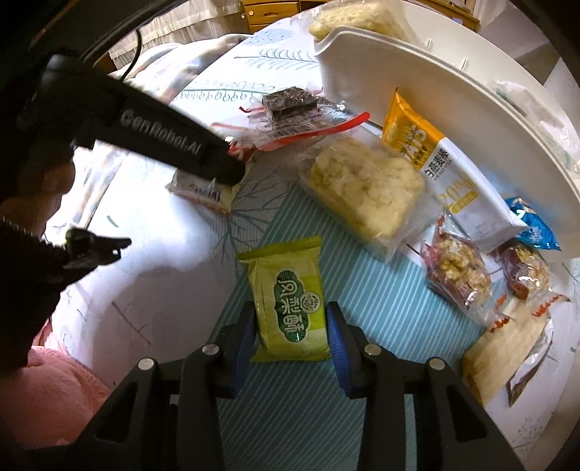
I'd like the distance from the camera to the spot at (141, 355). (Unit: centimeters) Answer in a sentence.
I'd estimate 13.9 cm.

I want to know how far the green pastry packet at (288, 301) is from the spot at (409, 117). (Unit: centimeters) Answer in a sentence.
It's about 12.9 cm.

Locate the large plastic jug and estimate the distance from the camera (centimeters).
I'd need a view that shows the large plastic jug, and this one doesn't.

